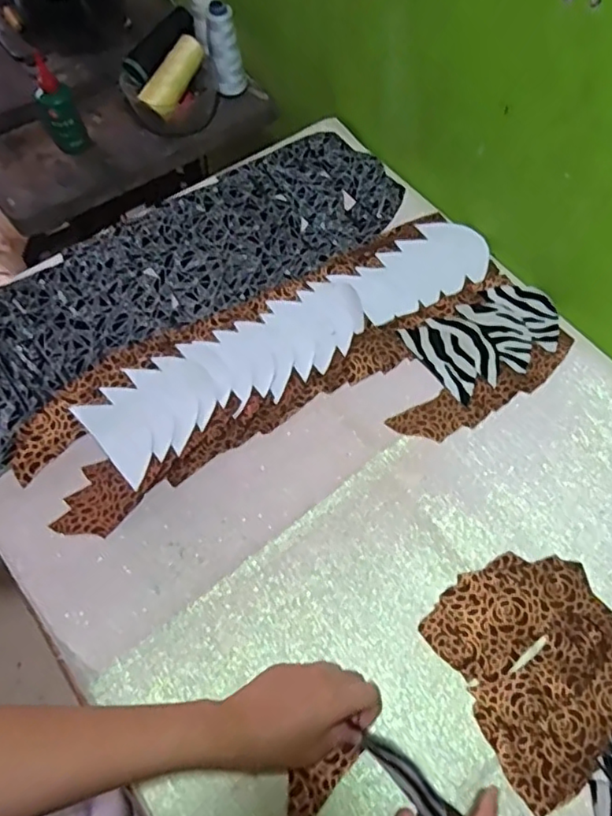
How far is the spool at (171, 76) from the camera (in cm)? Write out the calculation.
Opposite edges: (199, 43), (151, 109)
True span ~ 10.6 cm
Apparent span = sqrt((199 - 151)**2 + (109 - 43)**2) = 82 px
Focal length ~ 610 px
Depth = focal length * true span / apparent span = 610 * 10.6 / 82 = 78.9 cm
